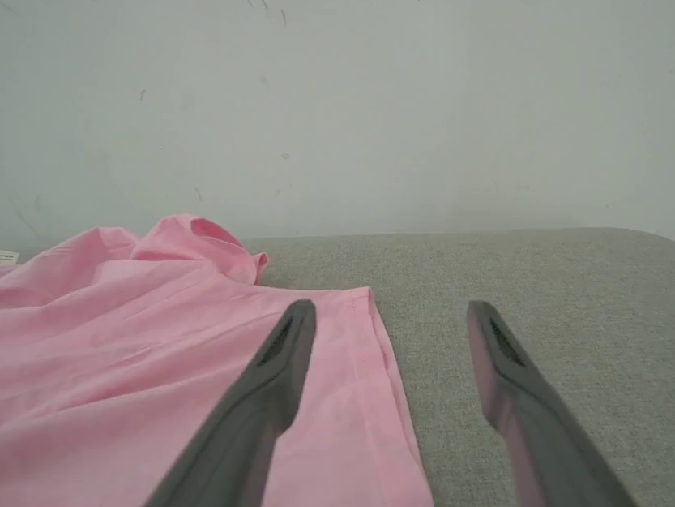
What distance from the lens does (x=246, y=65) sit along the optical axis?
18.37 inches

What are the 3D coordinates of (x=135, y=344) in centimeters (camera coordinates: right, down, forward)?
(-11.8, 5.4, 25.3)

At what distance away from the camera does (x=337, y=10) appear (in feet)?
1.394

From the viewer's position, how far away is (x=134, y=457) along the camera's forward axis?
206 millimetres

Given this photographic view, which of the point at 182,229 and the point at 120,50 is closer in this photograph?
the point at 182,229

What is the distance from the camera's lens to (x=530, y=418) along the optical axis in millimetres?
67

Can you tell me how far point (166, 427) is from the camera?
216 mm

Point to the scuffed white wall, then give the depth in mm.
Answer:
(444,92), 457 mm

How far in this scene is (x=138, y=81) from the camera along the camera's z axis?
0.490 meters

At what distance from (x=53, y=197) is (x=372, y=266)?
1.591 ft

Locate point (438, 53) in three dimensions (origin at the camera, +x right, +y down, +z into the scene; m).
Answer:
(0.112, -0.221, 0.436)

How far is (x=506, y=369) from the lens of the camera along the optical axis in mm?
77

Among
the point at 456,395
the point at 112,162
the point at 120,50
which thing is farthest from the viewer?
the point at 112,162

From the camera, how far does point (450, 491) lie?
0.176 m

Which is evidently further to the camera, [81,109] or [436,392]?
[81,109]

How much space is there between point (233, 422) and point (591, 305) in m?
0.295

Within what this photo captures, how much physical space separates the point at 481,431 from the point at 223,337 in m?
0.155

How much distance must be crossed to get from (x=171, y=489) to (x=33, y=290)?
0.958 feet
